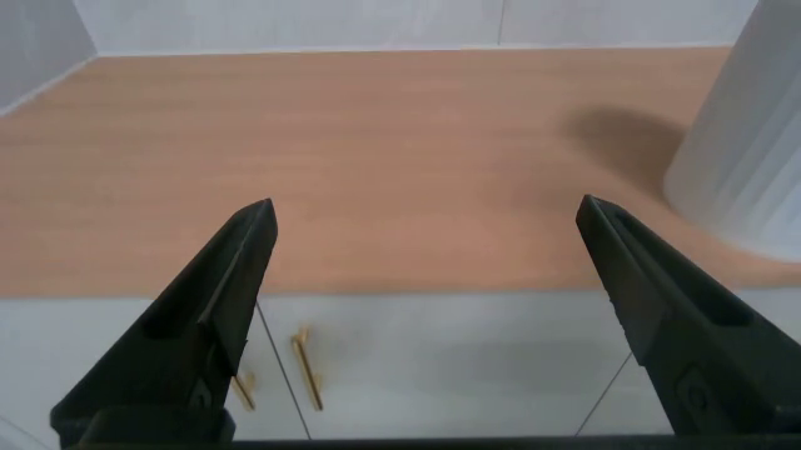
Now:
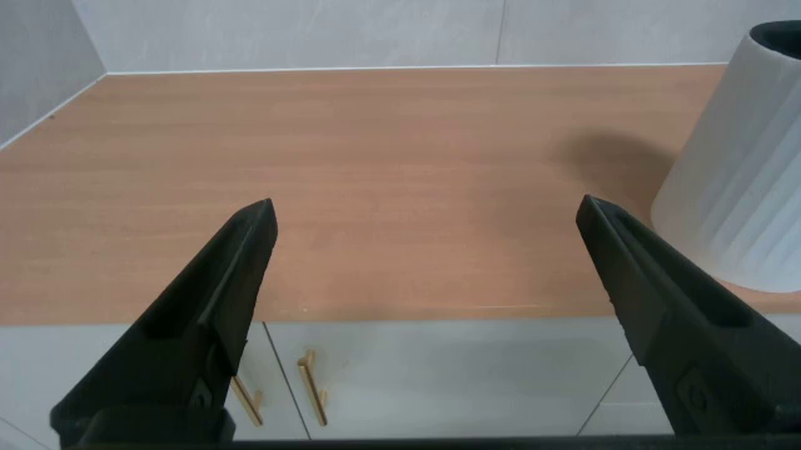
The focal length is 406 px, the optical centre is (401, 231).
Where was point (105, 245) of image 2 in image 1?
[90, 218]
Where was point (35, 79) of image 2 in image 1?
[22, 55]
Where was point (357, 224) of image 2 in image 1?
[355, 197]
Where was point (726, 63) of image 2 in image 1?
[732, 43]
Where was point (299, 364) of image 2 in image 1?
[292, 341]
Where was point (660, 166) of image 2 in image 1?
[670, 140]
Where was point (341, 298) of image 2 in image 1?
[337, 269]
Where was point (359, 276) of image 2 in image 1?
[358, 248]
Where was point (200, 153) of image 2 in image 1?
[193, 129]
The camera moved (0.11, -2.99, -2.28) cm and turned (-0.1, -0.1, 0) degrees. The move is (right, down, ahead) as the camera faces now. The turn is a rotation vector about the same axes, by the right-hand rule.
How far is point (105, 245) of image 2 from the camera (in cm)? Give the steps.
Match in image 1: (90, 218)
Lens distortion: too large to triangulate
Depth by eye ≈ 44.3 cm
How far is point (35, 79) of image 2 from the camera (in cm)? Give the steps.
Match in image 1: (22, 55)
Lens distortion: too large to triangulate
Depth by eye ≈ 66.6 cm
